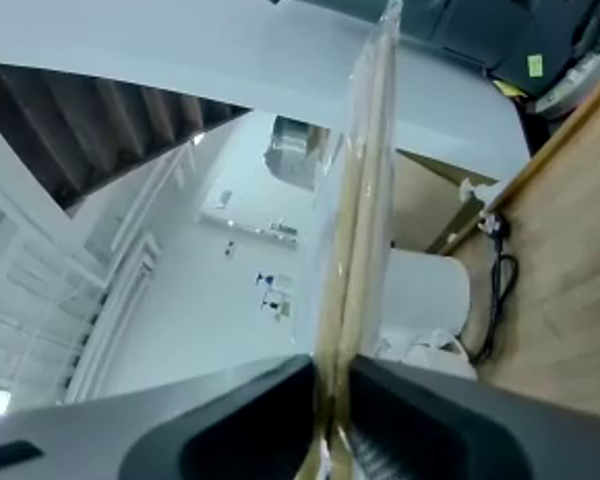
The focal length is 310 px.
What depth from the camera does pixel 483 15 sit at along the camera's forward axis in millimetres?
496

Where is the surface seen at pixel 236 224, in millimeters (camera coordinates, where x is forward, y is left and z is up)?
(3851, 779, 186)

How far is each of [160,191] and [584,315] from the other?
3.88 m

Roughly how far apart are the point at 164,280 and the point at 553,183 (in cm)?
384.3

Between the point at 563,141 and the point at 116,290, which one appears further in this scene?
the point at 116,290

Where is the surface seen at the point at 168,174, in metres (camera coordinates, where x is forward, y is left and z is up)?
(3.583, 1.571, 0.751)

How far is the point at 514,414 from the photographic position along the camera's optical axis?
2.36 inches

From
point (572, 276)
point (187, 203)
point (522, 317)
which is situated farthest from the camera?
point (187, 203)

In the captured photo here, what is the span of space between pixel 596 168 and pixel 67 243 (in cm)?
296.9

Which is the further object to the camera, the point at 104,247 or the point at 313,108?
the point at 104,247

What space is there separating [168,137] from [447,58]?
233.6 centimetres

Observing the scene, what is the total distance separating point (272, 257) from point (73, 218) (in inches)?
82.65

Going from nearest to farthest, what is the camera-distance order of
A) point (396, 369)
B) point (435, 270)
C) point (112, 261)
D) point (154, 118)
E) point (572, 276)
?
point (396, 369) → point (572, 276) → point (435, 270) → point (154, 118) → point (112, 261)

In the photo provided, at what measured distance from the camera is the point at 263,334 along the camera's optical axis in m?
3.30

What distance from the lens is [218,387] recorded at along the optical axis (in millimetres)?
84

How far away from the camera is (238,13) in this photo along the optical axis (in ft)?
2.78

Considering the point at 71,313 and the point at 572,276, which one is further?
the point at 71,313

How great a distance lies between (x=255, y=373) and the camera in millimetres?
96

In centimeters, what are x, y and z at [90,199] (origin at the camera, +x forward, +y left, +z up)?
(239.2, 175.7, 30.5)

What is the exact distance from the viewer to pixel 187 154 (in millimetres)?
3906

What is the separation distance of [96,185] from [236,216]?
1808mm

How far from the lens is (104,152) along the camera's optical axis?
219.6cm

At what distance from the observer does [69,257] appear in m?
2.33
